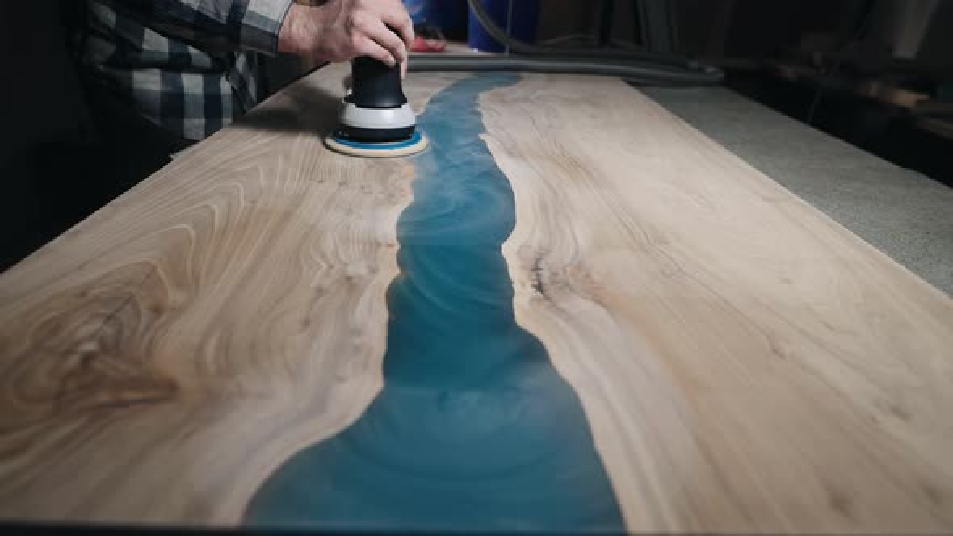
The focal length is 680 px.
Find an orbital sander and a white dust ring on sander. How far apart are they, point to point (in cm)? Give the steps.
Orbital sander: at (375, 115), depth: about 98.9 cm
White dust ring on sander: at (378, 147), depth: about 99.6 cm
Gap across the image: about 4.6 cm
Depth gap = 99.6 - 98.9 = 0.7 cm
Total distance = sqrt(gap across the image^2 + depth gap^2) = sqrt(4.6^2 + 0.7^2) = 4.7 cm
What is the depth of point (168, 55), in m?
1.26
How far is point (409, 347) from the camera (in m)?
0.58
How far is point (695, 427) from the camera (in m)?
0.53
